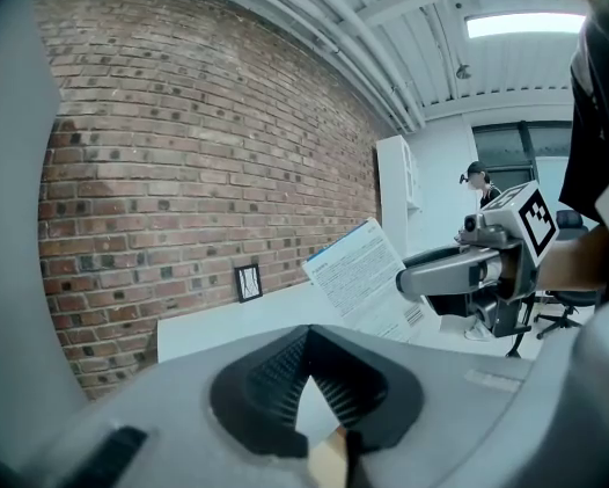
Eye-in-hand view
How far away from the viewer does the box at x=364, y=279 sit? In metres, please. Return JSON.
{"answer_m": 0.16}
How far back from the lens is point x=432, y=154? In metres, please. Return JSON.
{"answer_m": 2.00}
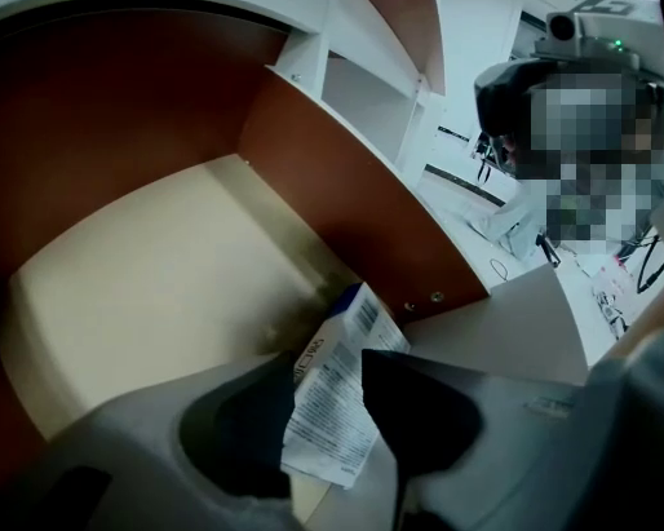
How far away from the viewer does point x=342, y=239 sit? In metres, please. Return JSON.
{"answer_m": 0.19}
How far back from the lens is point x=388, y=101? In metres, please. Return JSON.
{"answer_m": 0.45}
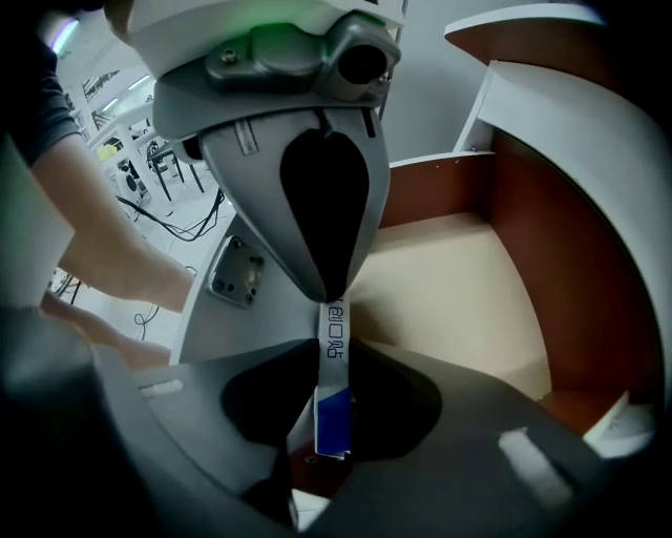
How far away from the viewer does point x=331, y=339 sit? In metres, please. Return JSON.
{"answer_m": 0.09}
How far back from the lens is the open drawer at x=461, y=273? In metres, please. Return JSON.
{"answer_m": 0.18}
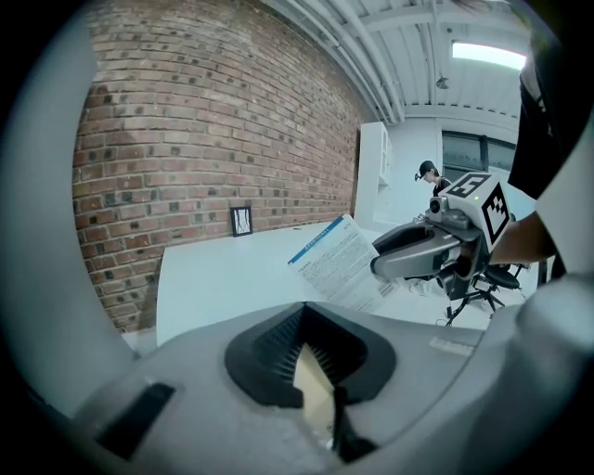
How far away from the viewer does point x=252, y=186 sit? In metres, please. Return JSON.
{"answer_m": 0.73}
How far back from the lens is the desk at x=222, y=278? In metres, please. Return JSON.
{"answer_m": 0.35}
